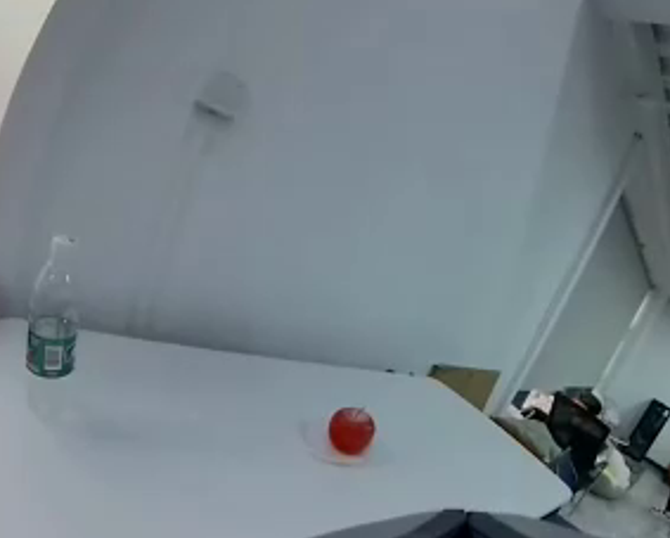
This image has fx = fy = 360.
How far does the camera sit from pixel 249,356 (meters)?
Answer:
approximately 0.829m
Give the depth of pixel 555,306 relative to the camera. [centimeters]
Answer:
approximately 177.9cm
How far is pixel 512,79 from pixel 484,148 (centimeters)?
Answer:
approximately 25.9cm
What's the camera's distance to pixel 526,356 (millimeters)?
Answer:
approximately 1836mm
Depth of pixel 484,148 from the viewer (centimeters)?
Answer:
approximately 111.5cm
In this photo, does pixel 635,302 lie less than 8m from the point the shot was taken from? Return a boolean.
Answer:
true
